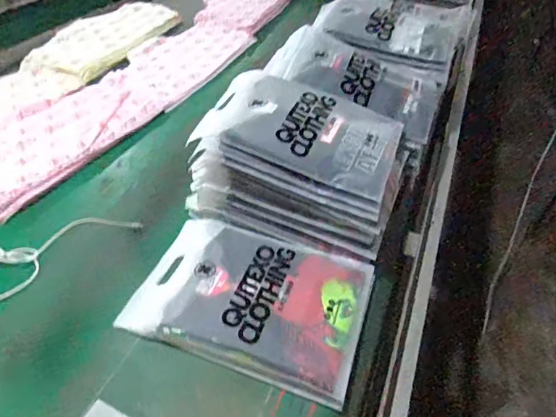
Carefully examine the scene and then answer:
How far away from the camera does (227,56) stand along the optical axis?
4.486 ft

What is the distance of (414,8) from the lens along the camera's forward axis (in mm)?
1272

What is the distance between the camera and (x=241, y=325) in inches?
25.38

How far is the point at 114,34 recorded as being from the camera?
4.757 feet

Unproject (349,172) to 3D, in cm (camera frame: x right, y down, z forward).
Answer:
(11.6, -5.9, 70.9)

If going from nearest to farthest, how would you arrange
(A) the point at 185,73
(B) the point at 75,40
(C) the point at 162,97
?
(C) the point at 162,97 < (A) the point at 185,73 < (B) the point at 75,40

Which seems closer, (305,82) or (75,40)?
(305,82)

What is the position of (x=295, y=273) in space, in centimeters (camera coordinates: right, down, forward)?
(2.9, 10.8, 72.6)

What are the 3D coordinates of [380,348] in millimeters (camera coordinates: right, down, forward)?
(161, 219, 680)

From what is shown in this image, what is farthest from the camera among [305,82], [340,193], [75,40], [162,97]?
[75,40]

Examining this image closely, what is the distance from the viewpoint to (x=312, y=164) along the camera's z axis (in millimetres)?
710

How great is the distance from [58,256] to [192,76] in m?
0.689

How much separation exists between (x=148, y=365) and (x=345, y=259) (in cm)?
35.5

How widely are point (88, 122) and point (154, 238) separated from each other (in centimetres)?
38.3

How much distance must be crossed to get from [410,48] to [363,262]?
0.559m

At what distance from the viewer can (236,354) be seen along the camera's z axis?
2.046ft

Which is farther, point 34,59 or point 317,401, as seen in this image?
point 34,59

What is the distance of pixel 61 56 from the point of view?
131.7cm

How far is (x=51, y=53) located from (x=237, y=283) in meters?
1.084

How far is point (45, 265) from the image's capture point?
761mm

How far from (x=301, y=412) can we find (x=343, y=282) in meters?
0.216

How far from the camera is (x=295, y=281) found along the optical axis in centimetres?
71.5
